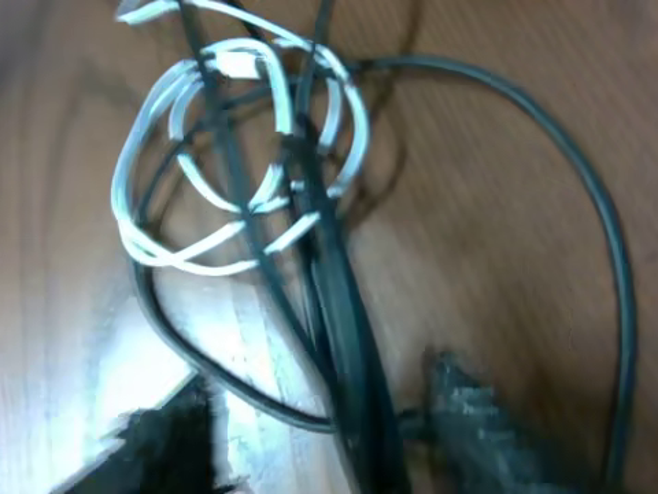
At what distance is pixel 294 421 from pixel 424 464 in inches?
1.78

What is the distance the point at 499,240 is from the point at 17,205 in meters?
0.223

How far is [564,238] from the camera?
152mm

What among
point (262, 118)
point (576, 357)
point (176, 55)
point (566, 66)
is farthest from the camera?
point (176, 55)

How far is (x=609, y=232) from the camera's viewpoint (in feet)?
0.487

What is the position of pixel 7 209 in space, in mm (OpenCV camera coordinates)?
(-161, -19, 215)

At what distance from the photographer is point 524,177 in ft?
0.526

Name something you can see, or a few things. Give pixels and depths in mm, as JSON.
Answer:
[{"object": "white coil", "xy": [215, 199], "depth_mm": 188}]

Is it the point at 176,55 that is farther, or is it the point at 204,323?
the point at 176,55

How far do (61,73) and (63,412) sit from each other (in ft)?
0.565

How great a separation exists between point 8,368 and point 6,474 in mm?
43

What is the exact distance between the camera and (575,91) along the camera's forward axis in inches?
6.45

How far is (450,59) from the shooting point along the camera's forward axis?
0.177 m

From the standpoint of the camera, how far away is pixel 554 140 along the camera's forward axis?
161 millimetres

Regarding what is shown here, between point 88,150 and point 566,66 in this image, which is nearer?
point 566,66

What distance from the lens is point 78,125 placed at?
0.217 m

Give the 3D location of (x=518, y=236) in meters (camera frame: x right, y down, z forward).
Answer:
(0.065, -0.004, 0.156)

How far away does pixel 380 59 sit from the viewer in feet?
0.608
